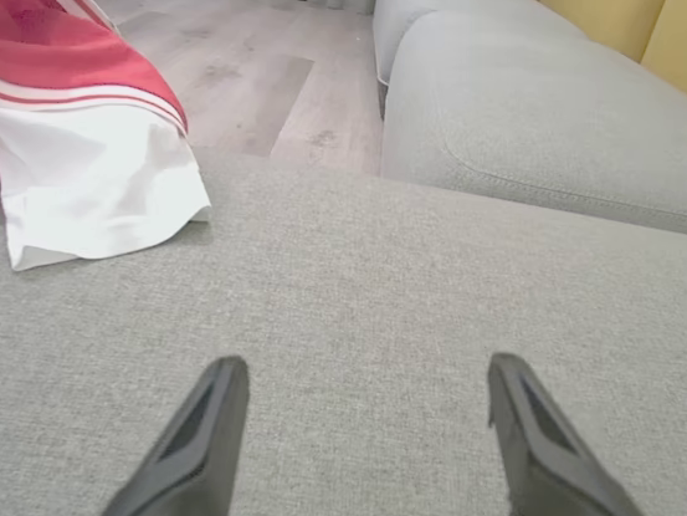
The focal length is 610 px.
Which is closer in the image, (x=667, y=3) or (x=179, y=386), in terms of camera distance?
(x=179, y=386)

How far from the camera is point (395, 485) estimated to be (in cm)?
19.9

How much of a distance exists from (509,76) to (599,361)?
70.8 cm

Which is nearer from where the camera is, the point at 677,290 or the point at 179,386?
the point at 179,386

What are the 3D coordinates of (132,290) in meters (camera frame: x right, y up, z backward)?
(-0.093, -0.015, -0.270)

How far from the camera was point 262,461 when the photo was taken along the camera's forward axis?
201 mm

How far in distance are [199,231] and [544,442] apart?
267mm

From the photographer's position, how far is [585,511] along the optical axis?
0.232ft

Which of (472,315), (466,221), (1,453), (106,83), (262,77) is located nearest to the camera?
(1,453)

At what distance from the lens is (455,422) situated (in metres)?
0.23

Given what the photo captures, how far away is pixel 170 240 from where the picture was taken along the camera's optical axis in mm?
311

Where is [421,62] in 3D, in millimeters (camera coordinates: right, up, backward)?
(143, 350, -1133)

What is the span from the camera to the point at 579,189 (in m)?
0.63

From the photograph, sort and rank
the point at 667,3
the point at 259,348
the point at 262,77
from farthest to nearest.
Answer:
1. the point at 262,77
2. the point at 667,3
3. the point at 259,348

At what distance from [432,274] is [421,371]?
0.08 m

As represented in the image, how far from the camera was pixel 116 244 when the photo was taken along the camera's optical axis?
0.965 ft

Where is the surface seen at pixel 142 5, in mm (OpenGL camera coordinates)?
(-843, 1056, -2692)

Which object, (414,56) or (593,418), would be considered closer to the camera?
(593,418)

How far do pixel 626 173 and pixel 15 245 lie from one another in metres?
0.60

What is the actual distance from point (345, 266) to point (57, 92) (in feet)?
0.59

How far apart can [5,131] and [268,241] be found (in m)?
0.14

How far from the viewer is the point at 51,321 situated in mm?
246

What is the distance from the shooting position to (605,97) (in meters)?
0.88
